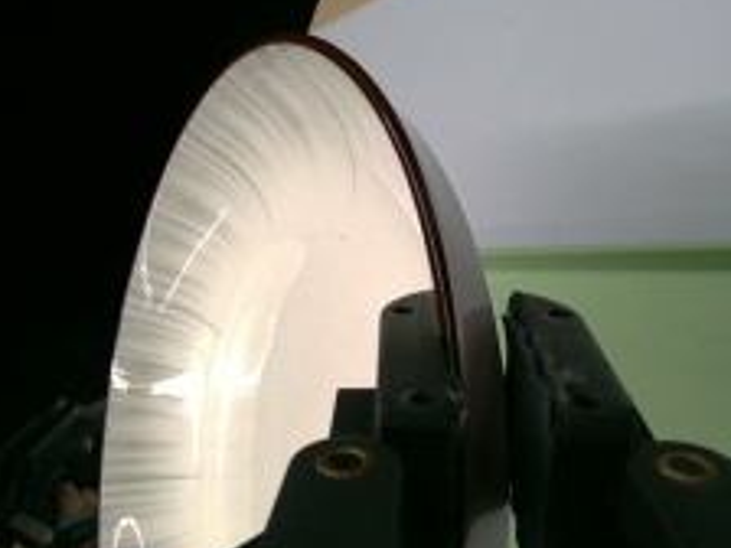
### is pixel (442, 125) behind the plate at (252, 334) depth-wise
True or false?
True

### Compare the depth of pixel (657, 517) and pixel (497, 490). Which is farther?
Pixel (497, 490)

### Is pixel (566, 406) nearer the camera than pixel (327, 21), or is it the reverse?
Pixel (566, 406)

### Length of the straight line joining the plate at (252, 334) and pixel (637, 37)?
About 24.1 cm

